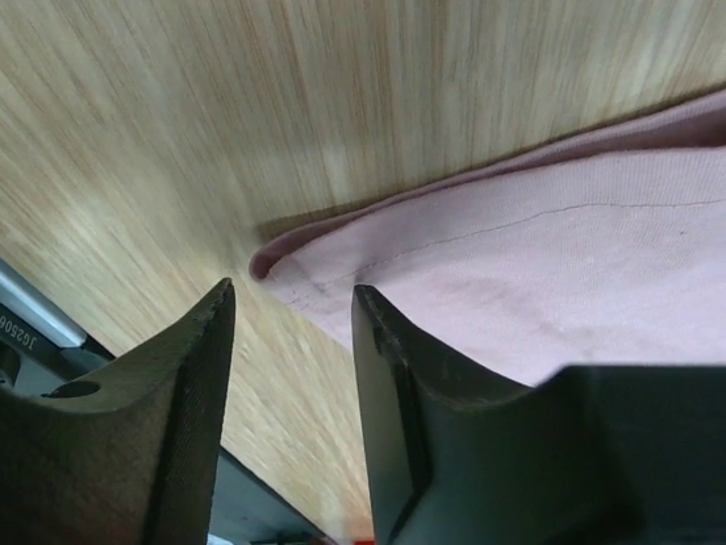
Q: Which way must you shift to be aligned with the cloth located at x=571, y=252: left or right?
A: Right
